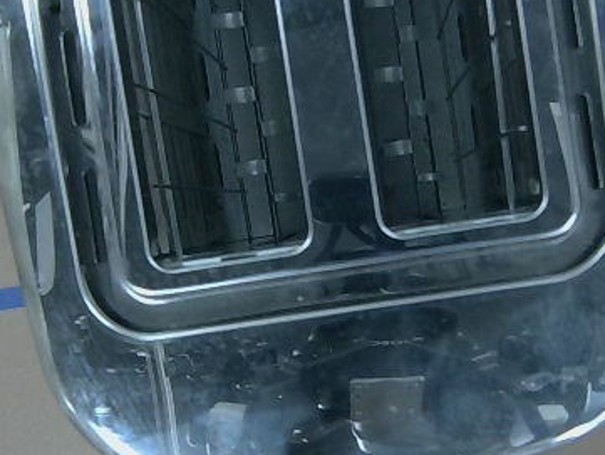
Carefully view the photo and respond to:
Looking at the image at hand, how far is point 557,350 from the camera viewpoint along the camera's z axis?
17.1 cm

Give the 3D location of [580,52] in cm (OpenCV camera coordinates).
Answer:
(6.2, -3.9, 17.1)

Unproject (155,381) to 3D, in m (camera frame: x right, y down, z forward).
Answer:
(-0.034, 0.035, 0.180)

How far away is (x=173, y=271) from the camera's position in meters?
0.181

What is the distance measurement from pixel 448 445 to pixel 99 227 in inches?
3.70

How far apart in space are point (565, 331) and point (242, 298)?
0.240 ft

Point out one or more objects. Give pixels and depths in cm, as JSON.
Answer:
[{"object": "chrome toaster", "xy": [314, 165], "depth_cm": 17.5}]

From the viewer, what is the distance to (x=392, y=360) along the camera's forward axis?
0.174 meters

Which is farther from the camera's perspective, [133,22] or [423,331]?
[133,22]

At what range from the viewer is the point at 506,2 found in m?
0.179

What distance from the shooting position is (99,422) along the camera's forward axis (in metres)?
0.182

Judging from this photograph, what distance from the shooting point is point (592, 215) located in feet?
0.559

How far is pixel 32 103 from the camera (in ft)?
0.589

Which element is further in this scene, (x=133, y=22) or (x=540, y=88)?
(x=133, y=22)

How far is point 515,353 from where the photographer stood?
0.172 m

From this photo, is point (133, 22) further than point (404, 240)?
Yes

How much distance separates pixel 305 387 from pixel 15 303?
0.238m

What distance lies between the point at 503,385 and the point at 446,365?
0.53 inches
